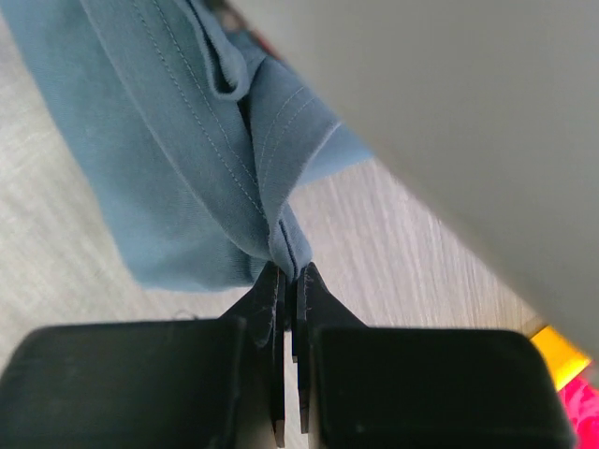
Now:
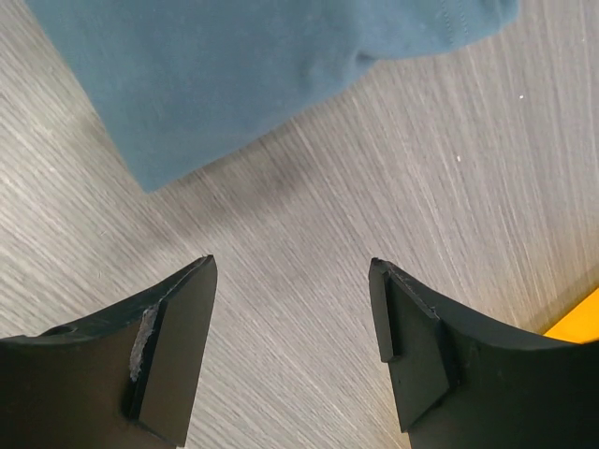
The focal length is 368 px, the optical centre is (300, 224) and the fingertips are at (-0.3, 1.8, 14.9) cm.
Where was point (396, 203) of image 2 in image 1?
[390, 250]
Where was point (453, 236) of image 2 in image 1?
[428, 281]
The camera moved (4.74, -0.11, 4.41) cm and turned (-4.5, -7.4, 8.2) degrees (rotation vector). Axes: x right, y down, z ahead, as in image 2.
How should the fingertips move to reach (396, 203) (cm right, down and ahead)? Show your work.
In image 1: (390, 250)
Lens distortion: small
Without the rotation = (390, 250) rotated by (4.5, 7.4, -8.2) degrees = (443, 204)
Disparity in x = 443 - 396 = 47 px
Pixels from centre = 443 - 300 = 143 px
Depth = (focal length * move right - pixels from centre * move ahead) / disparity = (368 * 4.74 - 143 * 4.41) / 47 = (1744.32 - 630.63) / 47 = 1113.69 / 47 = 23.7 cm
Right of the camera = (x - centre x) * depth / focal length = (396 - 300) * 23.7 / 368 = 6.2 cm
Down from the camera = (y - centre y) * depth / focal length = (203 - 224) * 23.7 / 368 = -1.4 cm
From the fingertips = (right, down, depth) - fingertips = (6.2, -1.4, 23.7) - (-0.3, 1.8, 14.9) = (6.5, -3.2, 8.8) cm
Between the fingers? no
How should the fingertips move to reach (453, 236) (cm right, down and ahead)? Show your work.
In image 1: (428, 281)
Lens distortion: small
Without the rotation = (428, 281) rotated by (4.5, 7.4, -8.2) degrees = (488, 231)
Disparity in x = 488 - 453 = 35 px
Pixels from centre = 488 - 300 = 188 px
Depth = (focal length * move right - pixels from centre * move ahead) / disparity = (368 * 4.74 - 188 * 4.41) / 35 = (1744.32 - 829.08) / 35 = 915.24 / 35 = 26.1 cm
Right of the camera = (x - centre x) * depth / focal length = (453 - 300) * 26.1 / 368 = 10.9 cm
Down from the camera = (y - centre y) * depth / focal length = (236 - 224) * 26.1 / 368 = 0.9 cm
From the fingertips = (right, down, depth) - fingertips = (10.9, 0.9, 26.1) - (-0.3, 1.8, 14.9) = (11.2, -0.9, 11.2) cm
Between the fingers? no
